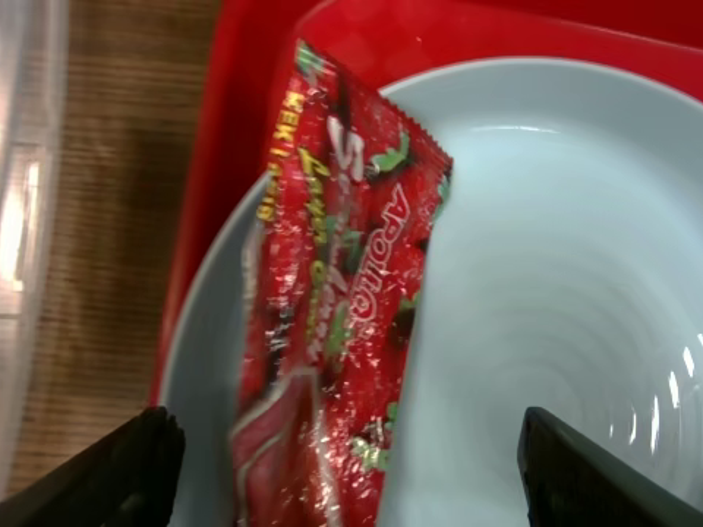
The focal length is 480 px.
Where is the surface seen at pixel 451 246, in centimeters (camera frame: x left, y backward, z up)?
(-2.8, -13.4, 0.5)

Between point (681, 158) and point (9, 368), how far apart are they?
7.28 inches

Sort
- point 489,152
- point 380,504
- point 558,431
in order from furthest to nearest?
1. point 489,152
2. point 380,504
3. point 558,431

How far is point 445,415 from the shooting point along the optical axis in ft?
0.426

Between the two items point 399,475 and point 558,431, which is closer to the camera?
point 558,431

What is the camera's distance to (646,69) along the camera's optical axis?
0.494 feet

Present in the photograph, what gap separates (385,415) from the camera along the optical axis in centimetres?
11.4

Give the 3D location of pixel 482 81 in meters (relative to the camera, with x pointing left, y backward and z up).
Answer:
(-0.034, -0.123, 0.047)

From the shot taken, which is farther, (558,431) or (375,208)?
(375,208)

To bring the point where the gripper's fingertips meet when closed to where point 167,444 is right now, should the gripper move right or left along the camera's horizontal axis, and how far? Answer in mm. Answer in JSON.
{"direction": "left", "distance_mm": 34}

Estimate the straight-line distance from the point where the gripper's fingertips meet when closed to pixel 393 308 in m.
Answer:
0.035

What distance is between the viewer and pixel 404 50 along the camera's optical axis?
141 mm

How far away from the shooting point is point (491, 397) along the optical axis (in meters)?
0.132

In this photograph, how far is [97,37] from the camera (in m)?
0.131

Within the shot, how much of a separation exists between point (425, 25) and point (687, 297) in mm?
113

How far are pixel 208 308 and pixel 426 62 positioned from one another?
9.5cm

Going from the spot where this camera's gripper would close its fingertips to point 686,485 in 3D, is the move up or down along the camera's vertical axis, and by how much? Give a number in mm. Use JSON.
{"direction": "down", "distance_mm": 30}

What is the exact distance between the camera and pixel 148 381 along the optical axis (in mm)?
124

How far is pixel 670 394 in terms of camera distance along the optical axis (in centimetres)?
13.8

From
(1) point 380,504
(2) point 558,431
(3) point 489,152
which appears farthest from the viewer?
(3) point 489,152

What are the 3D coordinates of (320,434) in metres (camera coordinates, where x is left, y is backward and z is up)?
(0.007, -0.106, -0.038)

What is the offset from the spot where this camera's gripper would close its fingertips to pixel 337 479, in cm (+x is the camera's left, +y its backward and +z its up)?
(0.2, -1.1, -1.5)

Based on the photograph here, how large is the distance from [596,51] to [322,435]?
5.56 inches

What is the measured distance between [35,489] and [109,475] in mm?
10

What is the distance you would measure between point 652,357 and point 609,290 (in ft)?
0.077

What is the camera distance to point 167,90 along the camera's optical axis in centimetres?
13.2
